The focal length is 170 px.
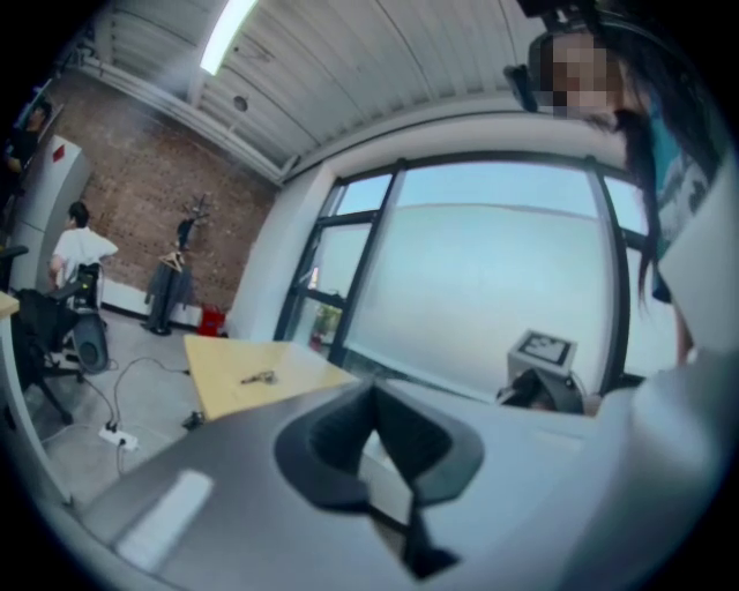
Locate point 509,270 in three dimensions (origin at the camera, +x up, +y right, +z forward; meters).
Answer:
(0.150, 0.858, 0.905)

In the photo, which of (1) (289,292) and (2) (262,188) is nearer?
(1) (289,292)

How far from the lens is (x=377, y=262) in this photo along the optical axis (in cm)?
146.4

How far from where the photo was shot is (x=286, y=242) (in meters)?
1.835

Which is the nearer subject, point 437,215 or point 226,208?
point 437,215

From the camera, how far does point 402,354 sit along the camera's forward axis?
45.15 inches

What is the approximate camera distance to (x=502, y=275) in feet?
3.027

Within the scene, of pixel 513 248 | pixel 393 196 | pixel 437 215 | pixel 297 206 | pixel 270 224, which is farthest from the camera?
pixel 270 224

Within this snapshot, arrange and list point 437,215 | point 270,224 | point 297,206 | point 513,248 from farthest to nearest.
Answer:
1. point 270,224
2. point 297,206
3. point 437,215
4. point 513,248

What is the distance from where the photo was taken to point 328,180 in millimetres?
2048

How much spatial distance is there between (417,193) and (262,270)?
1.939 m

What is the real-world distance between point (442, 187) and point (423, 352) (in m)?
1.357

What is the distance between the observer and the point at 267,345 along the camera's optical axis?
82.3cm

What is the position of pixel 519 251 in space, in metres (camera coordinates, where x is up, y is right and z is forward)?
(0.278, 0.939, 0.892)

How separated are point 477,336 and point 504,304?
0.824 feet

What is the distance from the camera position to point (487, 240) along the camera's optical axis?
1.017 metres

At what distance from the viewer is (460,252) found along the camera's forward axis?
1.106m

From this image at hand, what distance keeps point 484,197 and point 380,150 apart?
1171 millimetres

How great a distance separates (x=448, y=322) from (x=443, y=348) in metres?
0.163

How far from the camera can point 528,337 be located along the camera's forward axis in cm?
16.6

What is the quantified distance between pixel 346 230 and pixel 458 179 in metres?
1.232

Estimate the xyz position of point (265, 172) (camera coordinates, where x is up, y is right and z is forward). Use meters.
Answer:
(1.979, -1.705, 2.214)

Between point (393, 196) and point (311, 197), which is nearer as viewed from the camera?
point (393, 196)
